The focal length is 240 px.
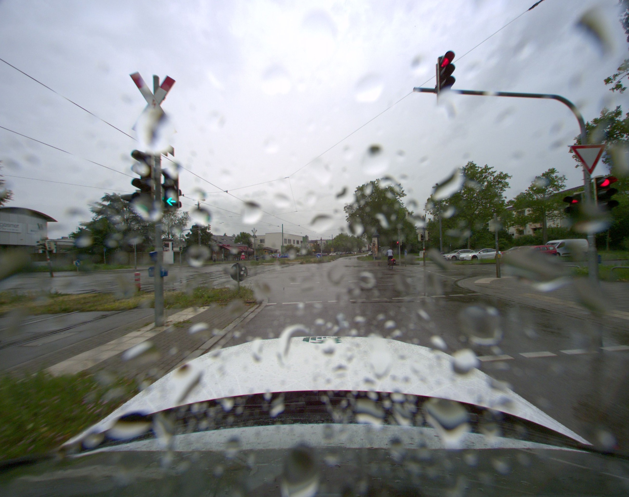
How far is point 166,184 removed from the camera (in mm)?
5023

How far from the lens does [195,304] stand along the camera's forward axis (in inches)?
269

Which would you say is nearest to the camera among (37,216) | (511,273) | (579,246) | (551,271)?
(551,271)

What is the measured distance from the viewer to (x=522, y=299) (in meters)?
6.99

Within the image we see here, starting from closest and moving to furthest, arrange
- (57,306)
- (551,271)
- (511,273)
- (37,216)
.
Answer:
(57,306) → (551,271) → (511,273) → (37,216)

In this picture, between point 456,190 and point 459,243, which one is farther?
point 459,243

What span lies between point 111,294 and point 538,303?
14257 mm

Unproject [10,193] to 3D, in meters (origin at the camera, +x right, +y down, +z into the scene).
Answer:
(-45.01, -7.79, 34.33)

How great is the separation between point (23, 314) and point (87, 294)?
3.15 metres

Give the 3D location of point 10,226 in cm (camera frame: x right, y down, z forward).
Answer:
(-4659, -305, 3553)

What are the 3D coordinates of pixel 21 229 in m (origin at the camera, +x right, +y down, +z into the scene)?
(-46.89, -2.75, 37.12)

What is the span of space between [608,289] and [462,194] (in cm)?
3220

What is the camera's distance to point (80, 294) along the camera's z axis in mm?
9448

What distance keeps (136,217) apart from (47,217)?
2484 centimetres

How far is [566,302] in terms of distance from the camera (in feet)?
21.1

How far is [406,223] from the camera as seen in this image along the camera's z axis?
153 feet

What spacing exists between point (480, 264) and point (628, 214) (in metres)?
42.9

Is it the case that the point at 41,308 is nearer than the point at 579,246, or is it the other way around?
the point at 41,308

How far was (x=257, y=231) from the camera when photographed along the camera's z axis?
34.9 metres

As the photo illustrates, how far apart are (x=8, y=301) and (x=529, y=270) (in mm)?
24997

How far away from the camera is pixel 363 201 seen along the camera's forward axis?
4886cm

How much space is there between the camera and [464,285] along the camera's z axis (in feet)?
32.8

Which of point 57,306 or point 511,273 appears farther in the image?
point 511,273
